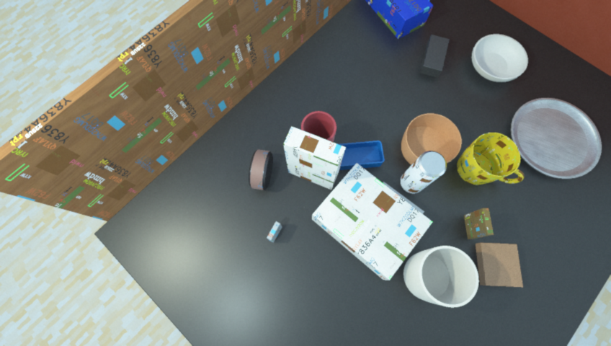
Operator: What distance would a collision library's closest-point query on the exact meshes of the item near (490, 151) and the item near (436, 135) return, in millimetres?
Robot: 13 millimetres
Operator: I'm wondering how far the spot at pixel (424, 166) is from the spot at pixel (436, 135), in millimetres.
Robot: 199 millimetres
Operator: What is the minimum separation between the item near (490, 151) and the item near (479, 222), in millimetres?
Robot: 65 millimetres
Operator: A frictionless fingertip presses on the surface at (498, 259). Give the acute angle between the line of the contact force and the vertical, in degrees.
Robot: 0°
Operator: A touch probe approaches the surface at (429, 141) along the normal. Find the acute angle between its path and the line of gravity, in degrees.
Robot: 0°
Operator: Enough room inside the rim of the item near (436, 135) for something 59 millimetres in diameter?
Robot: yes
